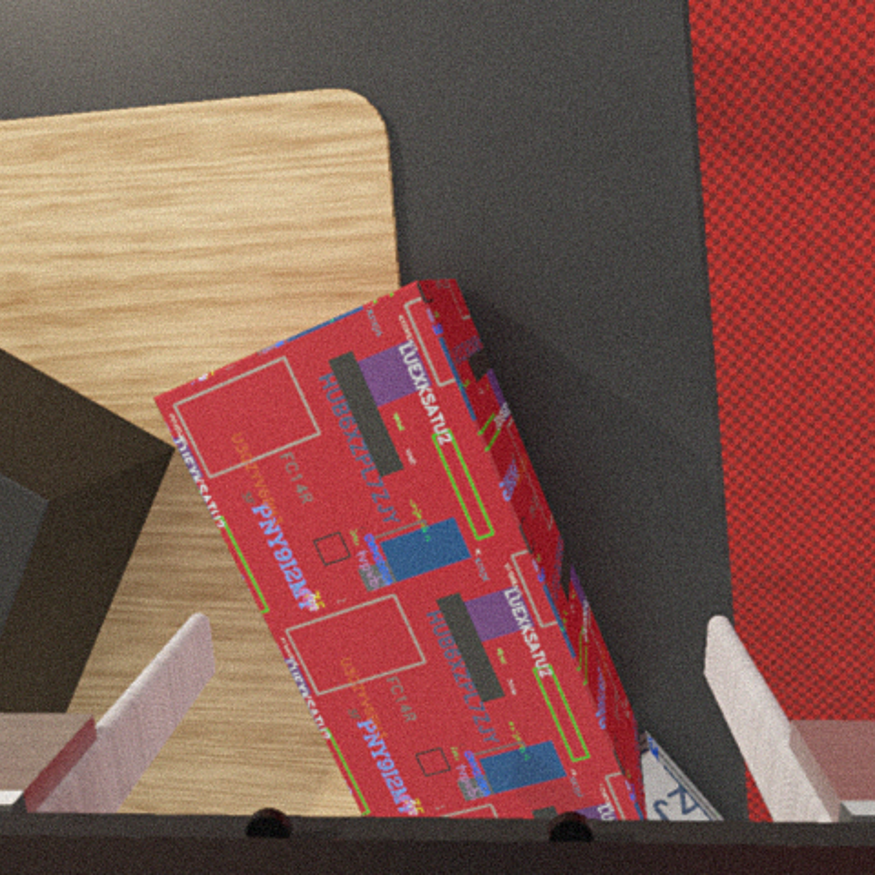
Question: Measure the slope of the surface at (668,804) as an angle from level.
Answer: 0°

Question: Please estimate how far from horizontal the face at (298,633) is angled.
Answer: 0°

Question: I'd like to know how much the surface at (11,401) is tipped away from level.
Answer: 90°

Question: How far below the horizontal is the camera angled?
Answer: 71°

